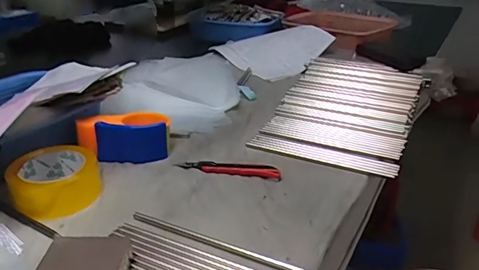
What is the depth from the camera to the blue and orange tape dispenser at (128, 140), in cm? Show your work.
Opposite edges: (77, 137), (170, 137)
Real size across the view ≈ 14.2 cm
Size in pixels = 170 - 77 = 93 px
Focal length ≈ 410 px
Distance from the camera = focal length · real size / size in pixels = 410 · 14.2 / 93 = 62.6 cm
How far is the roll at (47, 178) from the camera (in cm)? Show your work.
Opposite edges: (5, 182), (102, 182)
Real size across the view ≈ 12.6 cm
Size in pixels = 102 - 5 = 97 px
Distance from the camera = focal length · real size / size in pixels = 410 · 12.6 / 97 = 53.3 cm
